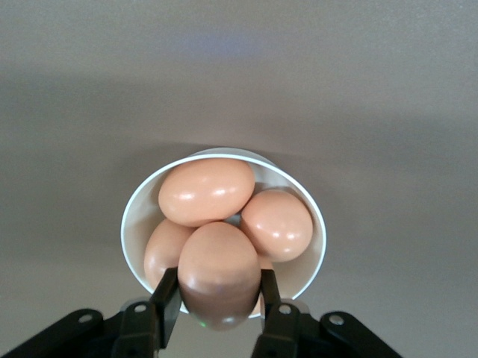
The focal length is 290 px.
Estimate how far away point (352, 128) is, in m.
0.183
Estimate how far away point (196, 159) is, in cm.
16.7
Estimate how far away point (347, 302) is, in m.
0.246
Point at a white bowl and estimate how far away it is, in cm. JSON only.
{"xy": [296, 274], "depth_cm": 18.4}
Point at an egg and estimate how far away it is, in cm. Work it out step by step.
Location: (203, 192)
Edges: (159, 203), (254, 177)
Apparent span = sqrt((254 - 159)^2 + (203 - 177)^2) = 98 px
Physical span: about 5.7 cm
Depth = focal length * physical span / apparent span = 290 * 5.7 / 98 = 16.9 cm
